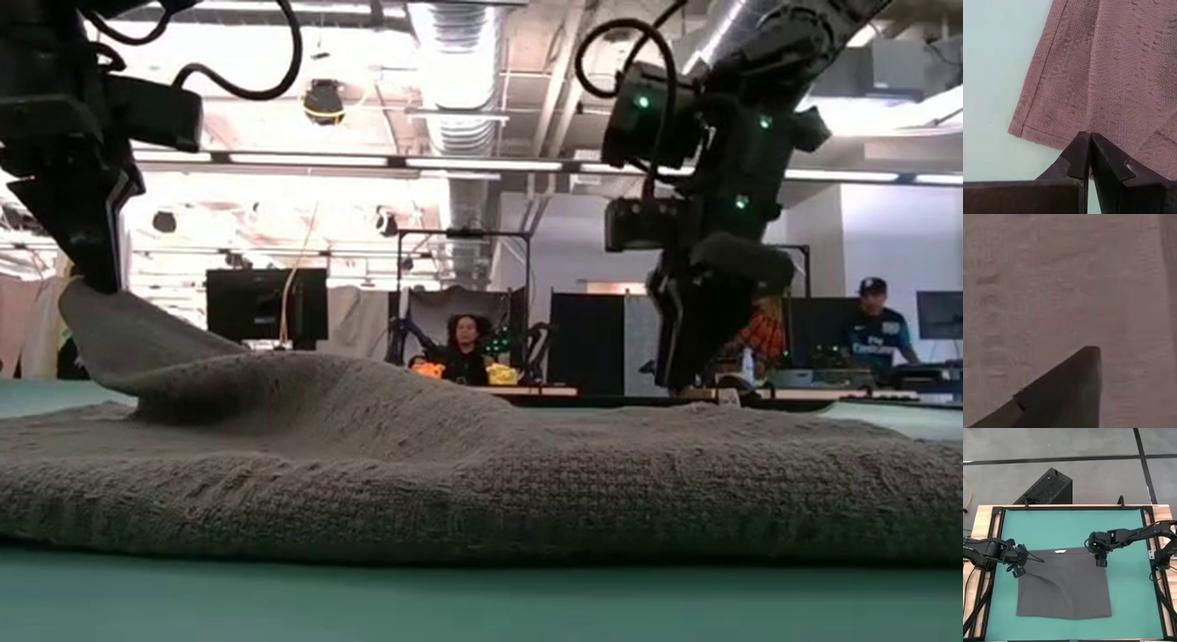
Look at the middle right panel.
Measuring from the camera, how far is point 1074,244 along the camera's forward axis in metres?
0.138

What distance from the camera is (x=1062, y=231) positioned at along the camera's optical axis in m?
0.138

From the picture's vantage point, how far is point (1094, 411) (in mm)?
97

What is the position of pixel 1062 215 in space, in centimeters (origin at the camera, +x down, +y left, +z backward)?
(-3.5, 0.2, -13.8)

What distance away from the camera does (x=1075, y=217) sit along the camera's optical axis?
13.8cm

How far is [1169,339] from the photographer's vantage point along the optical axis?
0.448 ft

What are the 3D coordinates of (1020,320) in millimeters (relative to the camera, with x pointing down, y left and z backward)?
(0, 15, -139)

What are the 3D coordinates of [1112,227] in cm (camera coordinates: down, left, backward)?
(-3.1, -1.4, -13.6)

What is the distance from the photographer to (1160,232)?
0.444ft

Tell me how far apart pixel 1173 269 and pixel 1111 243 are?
2.2cm

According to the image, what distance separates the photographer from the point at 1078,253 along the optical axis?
0.138 meters

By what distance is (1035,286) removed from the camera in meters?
0.139

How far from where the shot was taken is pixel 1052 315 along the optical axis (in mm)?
139
